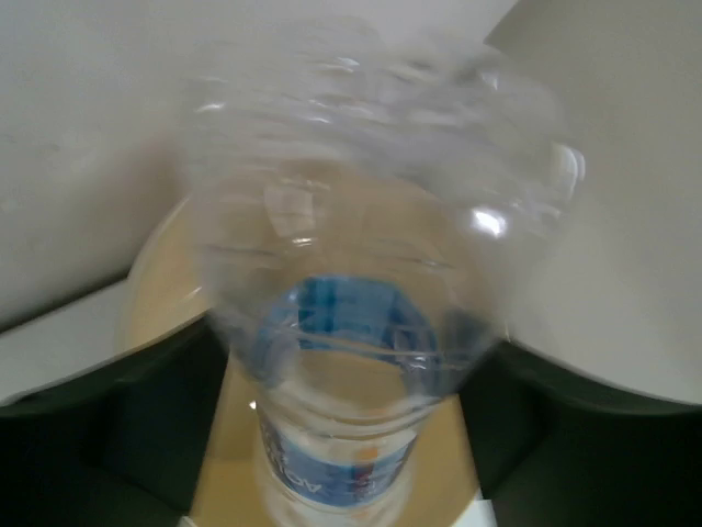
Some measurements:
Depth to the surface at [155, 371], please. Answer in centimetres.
9.2 centimetres
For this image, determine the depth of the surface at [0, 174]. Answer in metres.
0.215 metres
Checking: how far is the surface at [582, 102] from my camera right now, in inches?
17.1 inches
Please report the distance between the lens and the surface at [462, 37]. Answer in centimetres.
42.7 centimetres
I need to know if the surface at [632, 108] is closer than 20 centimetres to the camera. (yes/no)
no
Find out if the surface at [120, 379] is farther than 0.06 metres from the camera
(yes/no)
yes
